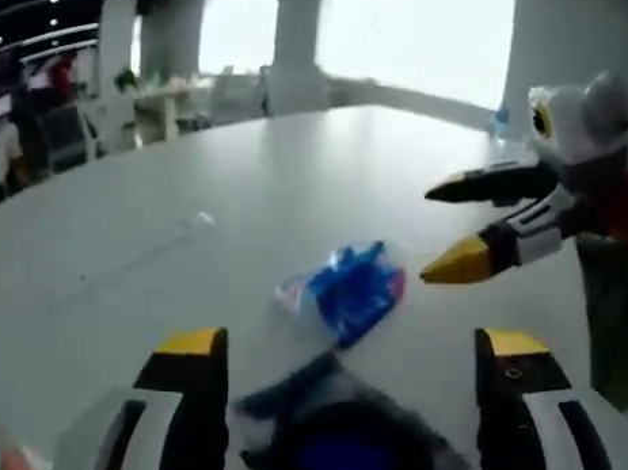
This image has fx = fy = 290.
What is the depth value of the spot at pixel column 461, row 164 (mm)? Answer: The camera is 802 mm from the spot at pixel column 461, row 164.
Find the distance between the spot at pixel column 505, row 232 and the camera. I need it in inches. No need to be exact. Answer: Estimated at 6 in.
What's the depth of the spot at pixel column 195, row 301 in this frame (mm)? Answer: The depth is 311 mm.
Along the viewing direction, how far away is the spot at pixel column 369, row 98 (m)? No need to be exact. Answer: Looks like 2.20 m.
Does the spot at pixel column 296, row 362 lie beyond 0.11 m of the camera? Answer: yes
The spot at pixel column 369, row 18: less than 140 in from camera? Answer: yes
